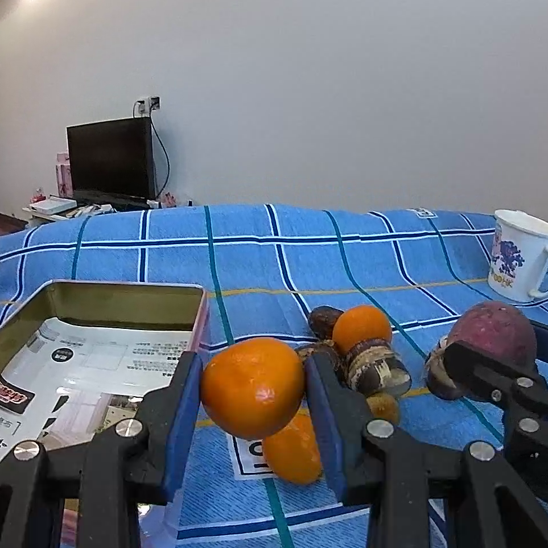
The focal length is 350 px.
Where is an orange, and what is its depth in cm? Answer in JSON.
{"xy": [251, 386], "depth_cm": 10.2}
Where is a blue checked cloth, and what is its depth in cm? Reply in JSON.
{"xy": [264, 546], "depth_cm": 12.8}
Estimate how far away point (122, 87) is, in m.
1.775
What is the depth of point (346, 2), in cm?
106.0
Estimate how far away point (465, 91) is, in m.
0.981
